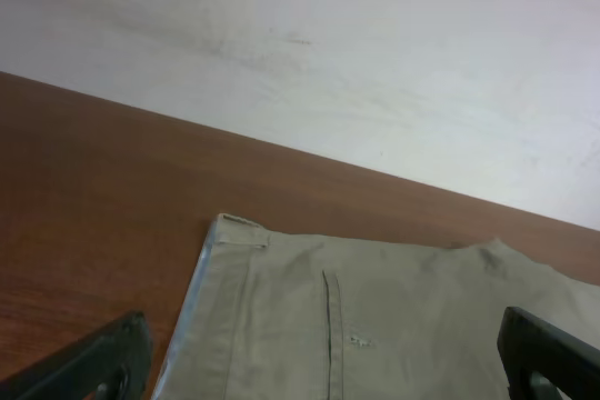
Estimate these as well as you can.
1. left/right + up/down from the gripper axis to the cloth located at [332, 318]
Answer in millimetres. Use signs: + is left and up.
(-5, -168)
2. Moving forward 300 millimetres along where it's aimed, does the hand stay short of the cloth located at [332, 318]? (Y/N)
N.
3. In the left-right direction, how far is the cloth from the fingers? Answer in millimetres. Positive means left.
-5
